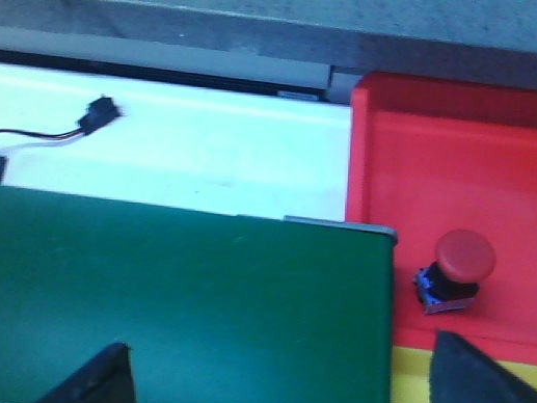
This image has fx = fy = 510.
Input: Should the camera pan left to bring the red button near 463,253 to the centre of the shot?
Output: no
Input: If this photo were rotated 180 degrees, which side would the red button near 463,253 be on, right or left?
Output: left
